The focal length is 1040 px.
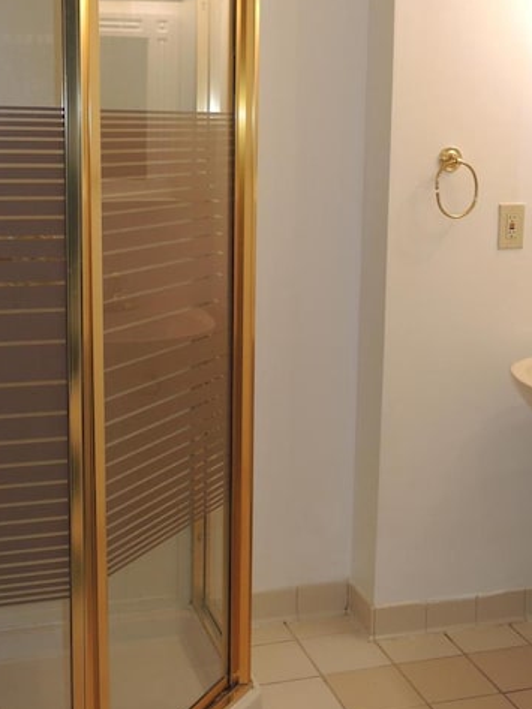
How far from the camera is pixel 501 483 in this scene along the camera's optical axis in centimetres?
324

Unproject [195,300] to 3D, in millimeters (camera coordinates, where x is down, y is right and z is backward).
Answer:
(-126, -163, -2414)

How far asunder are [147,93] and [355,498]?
1.57 meters

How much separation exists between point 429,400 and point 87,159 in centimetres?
149

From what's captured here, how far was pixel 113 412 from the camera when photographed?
7.14ft

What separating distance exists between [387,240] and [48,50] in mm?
1300

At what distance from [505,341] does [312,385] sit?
60 cm

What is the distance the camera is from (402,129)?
2.90m

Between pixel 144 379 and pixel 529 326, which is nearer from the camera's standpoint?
pixel 144 379

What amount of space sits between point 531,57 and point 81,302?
1657mm

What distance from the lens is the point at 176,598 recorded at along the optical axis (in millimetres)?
2538

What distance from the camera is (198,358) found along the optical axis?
8.04ft

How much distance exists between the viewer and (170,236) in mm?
2296

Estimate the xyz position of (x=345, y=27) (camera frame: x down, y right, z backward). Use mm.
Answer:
(-952, 231, -2985)

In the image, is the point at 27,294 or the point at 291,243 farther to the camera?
the point at 291,243

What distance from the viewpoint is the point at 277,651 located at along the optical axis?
3.13m

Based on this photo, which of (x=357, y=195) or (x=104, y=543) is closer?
(x=104, y=543)

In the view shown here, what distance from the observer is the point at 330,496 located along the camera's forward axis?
3265 mm

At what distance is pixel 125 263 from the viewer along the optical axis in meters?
2.16

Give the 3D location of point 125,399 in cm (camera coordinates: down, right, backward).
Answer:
(9, -30, -221)

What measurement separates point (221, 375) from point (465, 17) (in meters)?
1.25
